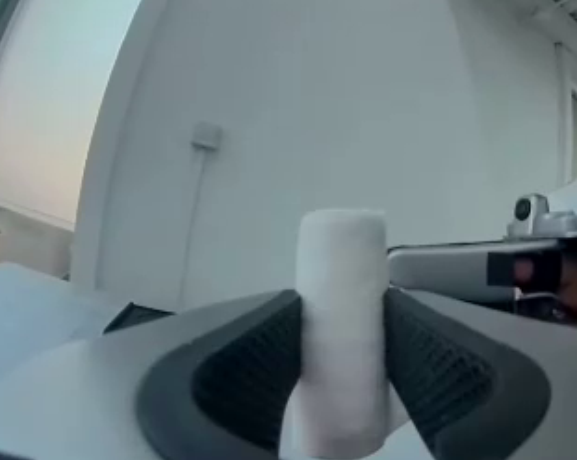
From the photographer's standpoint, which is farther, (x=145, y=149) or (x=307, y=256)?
(x=145, y=149)

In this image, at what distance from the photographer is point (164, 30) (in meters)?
0.773

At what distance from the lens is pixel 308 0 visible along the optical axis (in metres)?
0.807

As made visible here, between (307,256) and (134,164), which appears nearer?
(307,256)

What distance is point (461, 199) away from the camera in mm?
1061

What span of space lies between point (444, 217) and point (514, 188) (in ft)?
1.601

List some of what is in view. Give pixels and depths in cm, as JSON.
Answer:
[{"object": "small white cylinder", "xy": [342, 327], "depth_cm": 10.4}]

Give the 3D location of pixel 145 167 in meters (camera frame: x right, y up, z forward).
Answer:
(-0.466, 0.182, 0.862)

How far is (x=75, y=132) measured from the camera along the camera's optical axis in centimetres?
108.0

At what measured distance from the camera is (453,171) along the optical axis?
1.030 meters

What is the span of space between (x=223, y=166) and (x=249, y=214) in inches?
7.11

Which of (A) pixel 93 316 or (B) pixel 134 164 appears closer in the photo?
(A) pixel 93 316

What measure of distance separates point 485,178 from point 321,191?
0.784 metres

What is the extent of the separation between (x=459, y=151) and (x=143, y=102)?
4.042ft

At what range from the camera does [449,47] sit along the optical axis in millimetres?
918

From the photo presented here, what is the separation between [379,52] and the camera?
0.884 meters

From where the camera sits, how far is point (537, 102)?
105.3cm

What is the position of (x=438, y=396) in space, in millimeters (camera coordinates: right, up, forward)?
(41, -52, 74)
